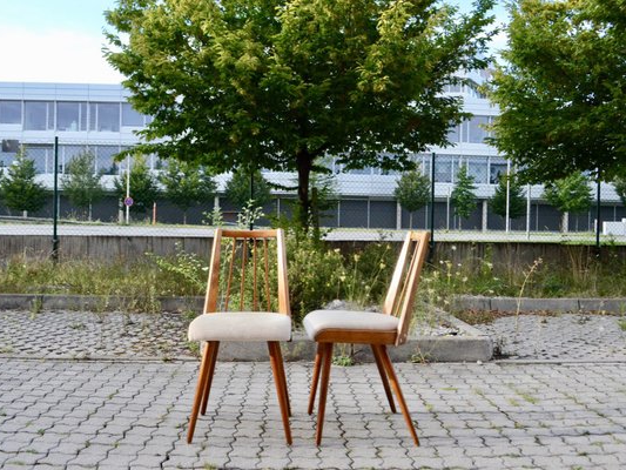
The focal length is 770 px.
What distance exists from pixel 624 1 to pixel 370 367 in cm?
808

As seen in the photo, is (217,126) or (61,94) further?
(61,94)

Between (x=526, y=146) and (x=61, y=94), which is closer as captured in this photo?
(x=526, y=146)

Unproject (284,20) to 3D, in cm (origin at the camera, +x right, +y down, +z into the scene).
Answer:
(-40, -301, 1082)

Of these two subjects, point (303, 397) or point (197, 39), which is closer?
point (303, 397)

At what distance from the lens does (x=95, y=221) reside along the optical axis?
81.5 feet

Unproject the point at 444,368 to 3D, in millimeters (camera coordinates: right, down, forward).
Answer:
(1190, 1206, 6982)

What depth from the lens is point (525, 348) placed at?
8.06 metres

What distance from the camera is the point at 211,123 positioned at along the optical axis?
11477 millimetres

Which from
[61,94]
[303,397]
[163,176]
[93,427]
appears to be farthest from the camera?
[61,94]

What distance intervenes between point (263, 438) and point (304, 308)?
3878 mm

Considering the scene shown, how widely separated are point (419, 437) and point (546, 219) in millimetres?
46712

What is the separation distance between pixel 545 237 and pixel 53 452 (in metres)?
17.6

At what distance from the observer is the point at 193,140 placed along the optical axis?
1214cm

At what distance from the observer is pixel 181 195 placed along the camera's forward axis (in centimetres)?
3896

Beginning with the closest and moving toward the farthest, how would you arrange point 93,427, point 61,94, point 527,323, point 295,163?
point 93,427
point 527,323
point 295,163
point 61,94

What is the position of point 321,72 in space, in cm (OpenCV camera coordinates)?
(12, -240, 1137)

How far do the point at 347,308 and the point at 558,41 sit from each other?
687 cm

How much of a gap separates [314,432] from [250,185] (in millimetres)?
9229

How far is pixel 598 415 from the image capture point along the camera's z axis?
5.33 meters

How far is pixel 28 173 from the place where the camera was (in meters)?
36.3

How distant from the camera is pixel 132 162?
42863 millimetres

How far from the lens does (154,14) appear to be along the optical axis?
1098cm
